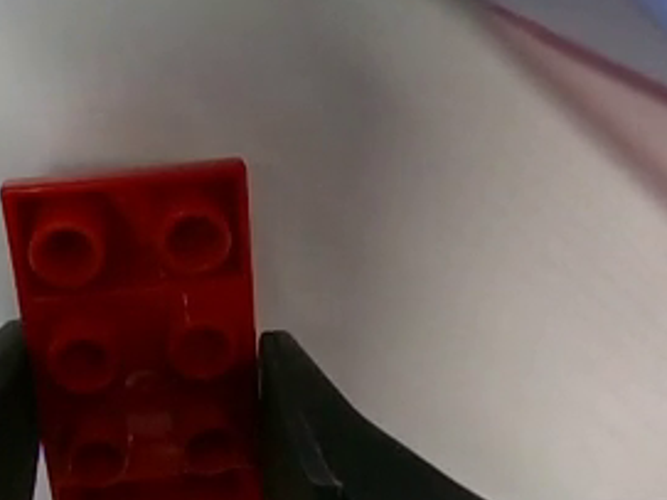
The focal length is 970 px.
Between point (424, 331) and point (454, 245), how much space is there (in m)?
0.016

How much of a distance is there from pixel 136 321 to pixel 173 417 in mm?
16

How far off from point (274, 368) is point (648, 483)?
0.105 metres

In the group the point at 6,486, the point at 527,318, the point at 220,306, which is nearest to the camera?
the point at 6,486

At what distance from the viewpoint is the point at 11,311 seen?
0.486 feet

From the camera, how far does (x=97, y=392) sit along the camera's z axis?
0.441 ft

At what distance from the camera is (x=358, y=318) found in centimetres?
16.5

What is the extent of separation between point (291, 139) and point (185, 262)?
3.0 cm

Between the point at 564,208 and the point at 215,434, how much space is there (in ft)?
0.226

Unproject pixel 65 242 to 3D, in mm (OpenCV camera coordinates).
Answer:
(-36, -1, 127)

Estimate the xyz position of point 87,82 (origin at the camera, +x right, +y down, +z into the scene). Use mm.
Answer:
(-36, -24, 136)

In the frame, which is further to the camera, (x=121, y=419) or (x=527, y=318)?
(x=527, y=318)

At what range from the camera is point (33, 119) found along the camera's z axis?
137 mm

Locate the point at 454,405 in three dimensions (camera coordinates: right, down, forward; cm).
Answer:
(2.1, 2.7, 17.7)

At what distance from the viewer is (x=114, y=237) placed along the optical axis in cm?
12.8

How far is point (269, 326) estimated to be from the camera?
0.161 metres

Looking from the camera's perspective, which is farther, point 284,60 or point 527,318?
point 527,318

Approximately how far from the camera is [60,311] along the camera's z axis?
0.423 feet

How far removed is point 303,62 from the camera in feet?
0.470

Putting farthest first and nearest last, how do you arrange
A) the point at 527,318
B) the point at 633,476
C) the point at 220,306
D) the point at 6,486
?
the point at 633,476, the point at 527,318, the point at 220,306, the point at 6,486

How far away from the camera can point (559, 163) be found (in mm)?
161

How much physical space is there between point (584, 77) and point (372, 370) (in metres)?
0.059

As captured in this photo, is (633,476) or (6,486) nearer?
(6,486)
